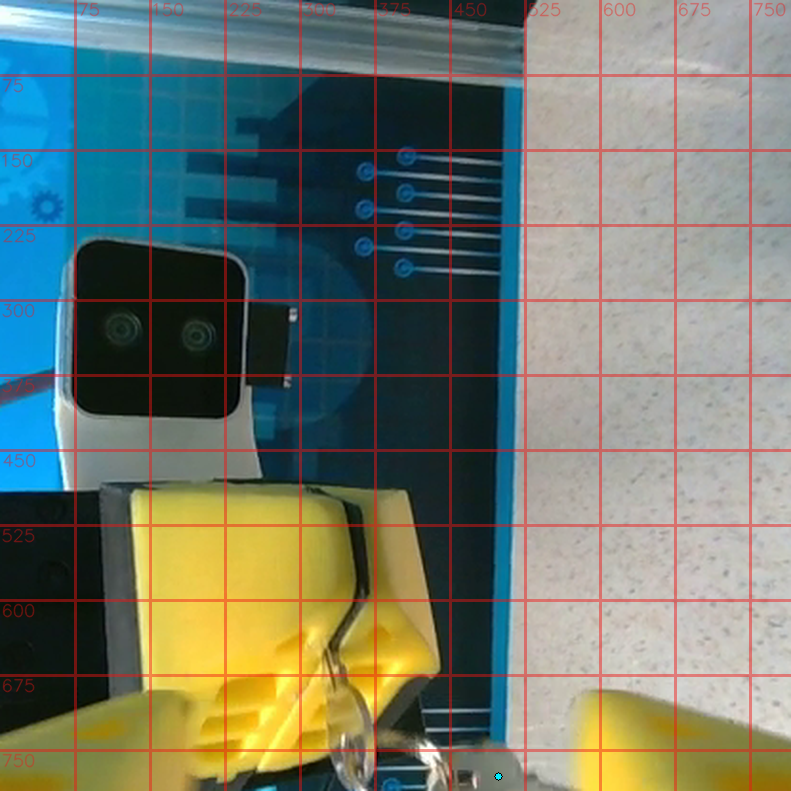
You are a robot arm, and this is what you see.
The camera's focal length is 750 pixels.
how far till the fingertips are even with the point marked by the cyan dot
0.009 m
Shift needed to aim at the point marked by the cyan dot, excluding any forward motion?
Right 0.017 m and down 0.020 m
